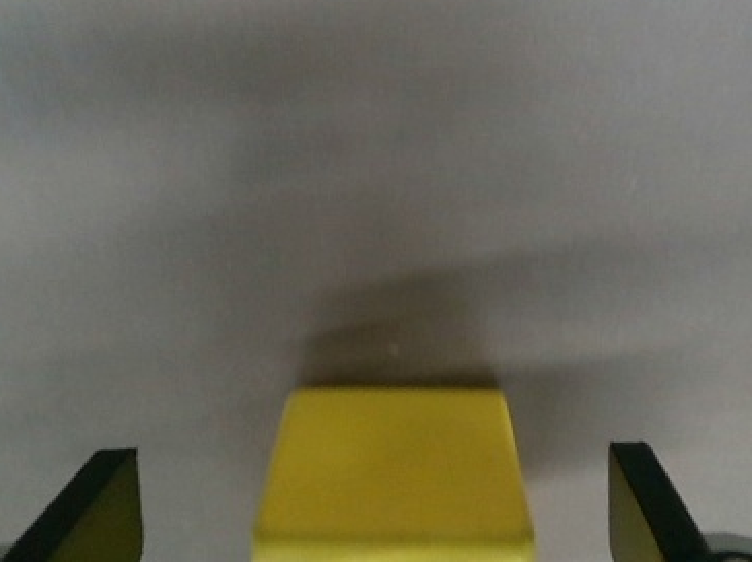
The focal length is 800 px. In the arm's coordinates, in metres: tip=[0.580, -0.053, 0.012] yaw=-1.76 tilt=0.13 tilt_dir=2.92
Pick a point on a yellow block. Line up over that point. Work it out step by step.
Yellow block: at (392, 521)
Going straight down, the gripper lands at: (374, 459)
Error right in the image ≈ 0.004 m
Error up in the image ≈ 0.002 m
Image right, in the arm's axes = (cos(yaw), sin(yaw)) = (cos(-1.76), sin(-1.76)) = (-0.188, -0.982)
Image up, in the arm's axes = (-sin(yaw), cos(yaw)) = (0.982, -0.188)
Move = error right × image right + error up × image up = 0.004 × (-0.188, -0.982) + 0.002 × (0.982, -0.188) = (0.001, -0.004) m
Target = tip + move = (0.580, -0.053) + (0.001, -0.004) = (0.581, -0.057) m
Length of the move = √(0.001² + (-0.004)²) = 0.004 m
Lined up before the move (within 0.02 m)? 0.004 < 0.02, so yes
